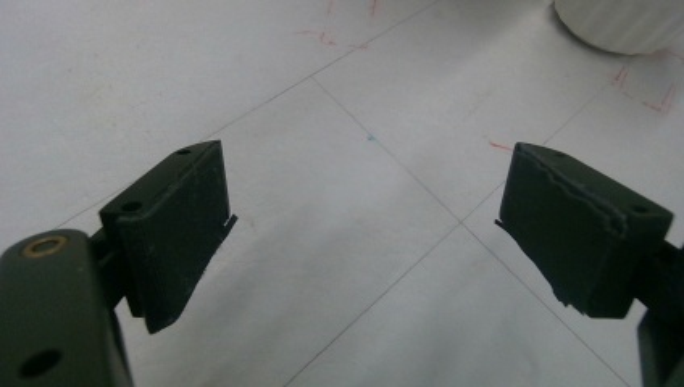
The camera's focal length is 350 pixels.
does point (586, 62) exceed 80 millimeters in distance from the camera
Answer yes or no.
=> yes
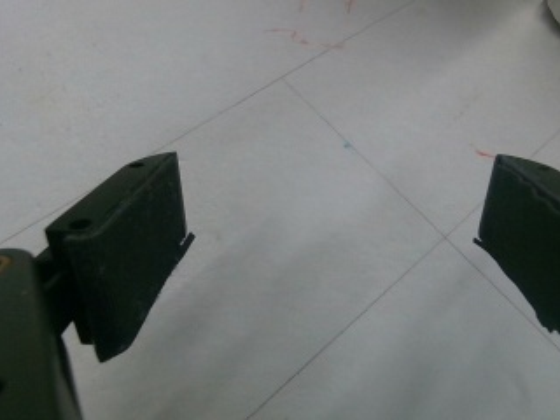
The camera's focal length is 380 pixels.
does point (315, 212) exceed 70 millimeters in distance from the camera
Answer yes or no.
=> yes
